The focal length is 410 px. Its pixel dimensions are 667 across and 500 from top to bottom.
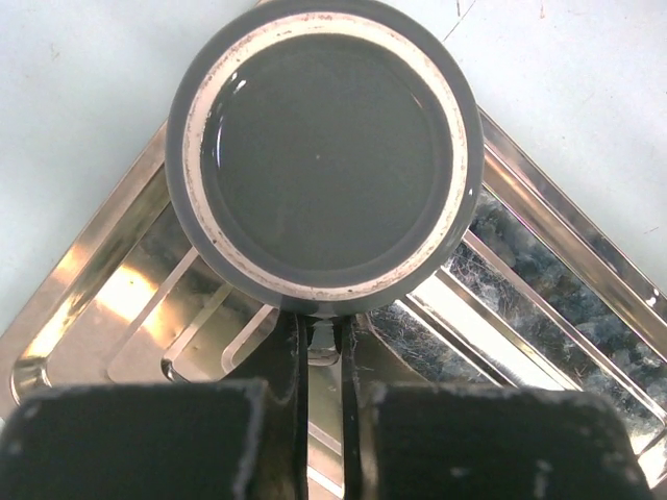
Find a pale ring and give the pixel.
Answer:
(323, 156)

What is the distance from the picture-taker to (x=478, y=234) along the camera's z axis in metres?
0.197

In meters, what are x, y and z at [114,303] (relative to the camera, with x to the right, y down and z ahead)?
(-0.108, 0.024, 0.196)

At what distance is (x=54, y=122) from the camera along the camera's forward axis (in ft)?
0.583

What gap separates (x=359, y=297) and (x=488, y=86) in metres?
0.128

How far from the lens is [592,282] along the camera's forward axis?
20.4cm

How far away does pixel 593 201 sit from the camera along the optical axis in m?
0.196

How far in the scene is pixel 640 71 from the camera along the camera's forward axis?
183 millimetres

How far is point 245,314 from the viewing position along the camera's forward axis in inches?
7.92

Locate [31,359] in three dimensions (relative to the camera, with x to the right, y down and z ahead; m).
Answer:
(-0.148, 0.052, 0.196)

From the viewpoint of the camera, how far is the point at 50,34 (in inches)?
6.68

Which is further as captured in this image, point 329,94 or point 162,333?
point 162,333

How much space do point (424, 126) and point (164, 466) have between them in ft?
0.318

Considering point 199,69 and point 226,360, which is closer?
point 199,69

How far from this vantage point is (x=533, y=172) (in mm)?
186

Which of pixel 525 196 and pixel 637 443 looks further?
pixel 637 443

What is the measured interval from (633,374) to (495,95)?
0.549 feet

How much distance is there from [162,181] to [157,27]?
6.5 centimetres
